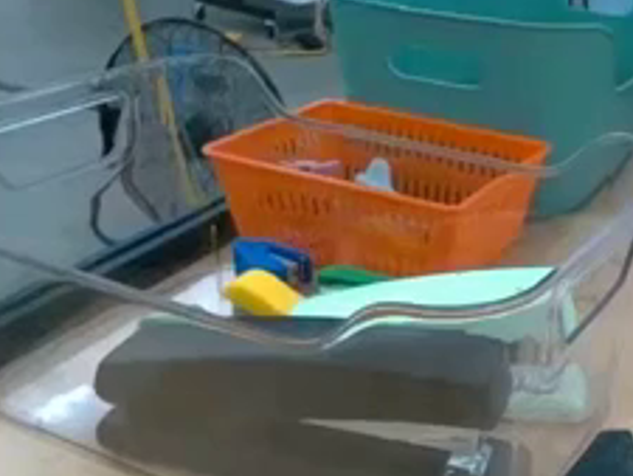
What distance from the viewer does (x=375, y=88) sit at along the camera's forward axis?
571 millimetres

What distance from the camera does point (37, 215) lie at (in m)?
0.491

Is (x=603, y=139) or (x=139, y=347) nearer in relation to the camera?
(x=139, y=347)

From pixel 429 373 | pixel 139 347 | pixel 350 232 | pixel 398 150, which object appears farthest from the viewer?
pixel 398 150

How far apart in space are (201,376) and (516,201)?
0.206 m

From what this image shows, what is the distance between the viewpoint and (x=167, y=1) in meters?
4.267

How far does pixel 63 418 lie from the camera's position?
0.383 m

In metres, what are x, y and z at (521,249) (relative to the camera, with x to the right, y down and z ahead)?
(0.113, 0.006, 0.496)

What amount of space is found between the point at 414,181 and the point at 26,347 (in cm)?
21.4

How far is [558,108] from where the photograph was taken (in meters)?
0.486

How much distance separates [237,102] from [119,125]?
2.87 inches

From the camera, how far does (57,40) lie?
153.98 inches

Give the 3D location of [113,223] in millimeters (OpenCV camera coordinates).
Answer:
(-103, -6, 529)

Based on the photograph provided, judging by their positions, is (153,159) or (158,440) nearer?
(158,440)

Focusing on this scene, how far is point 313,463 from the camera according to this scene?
0.337m

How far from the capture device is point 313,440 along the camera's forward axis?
33.3 cm

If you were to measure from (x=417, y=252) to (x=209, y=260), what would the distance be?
122mm

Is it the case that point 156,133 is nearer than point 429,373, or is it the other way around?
point 429,373

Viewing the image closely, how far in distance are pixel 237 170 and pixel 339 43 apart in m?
0.127

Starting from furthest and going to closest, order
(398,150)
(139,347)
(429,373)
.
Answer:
(398,150)
(139,347)
(429,373)

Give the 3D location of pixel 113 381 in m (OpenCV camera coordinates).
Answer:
(-0.071, 0.053, 0.357)

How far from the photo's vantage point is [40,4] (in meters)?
4.493

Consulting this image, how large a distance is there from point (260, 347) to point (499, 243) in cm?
20.0
